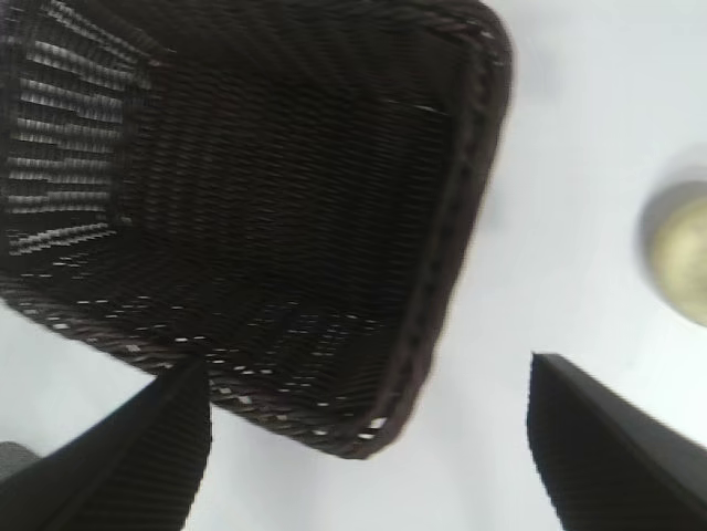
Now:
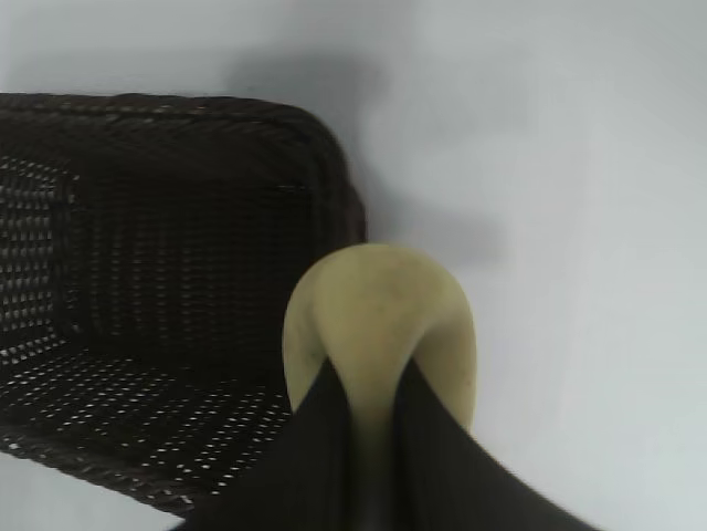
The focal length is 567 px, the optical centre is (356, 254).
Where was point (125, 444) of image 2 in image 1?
[183, 338]
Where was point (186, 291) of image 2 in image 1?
[252, 201]
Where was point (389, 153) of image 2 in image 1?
hidden
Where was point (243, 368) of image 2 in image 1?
[301, 290]
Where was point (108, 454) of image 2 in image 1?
[168, 345]
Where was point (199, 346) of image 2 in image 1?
[257, 259]
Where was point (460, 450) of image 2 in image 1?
on the gripper
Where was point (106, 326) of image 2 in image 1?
[163, 223]
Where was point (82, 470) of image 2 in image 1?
[135, 358]
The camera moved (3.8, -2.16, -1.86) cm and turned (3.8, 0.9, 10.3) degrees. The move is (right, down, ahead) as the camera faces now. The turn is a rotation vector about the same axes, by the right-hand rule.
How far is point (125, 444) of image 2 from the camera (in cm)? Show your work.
Same point in image 1: (183, 338)
Lens distortion: small
With the camera's turn undone = (183, 338) rotated by (-3.8, -0.9, -10.3) degrees = (192, 408)
Shift in x = 192 − 125 = 67 px
Pixels from centre = 192 − 356 = -164 px
Depth = (focal length × move right − pixels from centre × move ahead) / shift = (567 × 3.8 − (-164) × (-1.86)) / 67 = (2154.6 − 305.04) / 67 = 1849.56 / 67 = 27.6 cm
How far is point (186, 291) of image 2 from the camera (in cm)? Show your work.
Same point in image 1: (252, 201)
Lens distortion: small
With the camera's turn undone = (252, 201) rotated by (-3.8, -0.9, -10.3) degrees = (239, 259)
Shift in x = 239 − 186 = 53 px
Pixels from centre = 239 − 356 = -117 px
Depth = (focal length × move right − pixels from centre × move ahead) / shift = (567 × 3.8 − (-117) × (-1.86)) / 53 = (2154.6 − 217.62) / 53 = 1936.98 / 53 = 36.5 cm
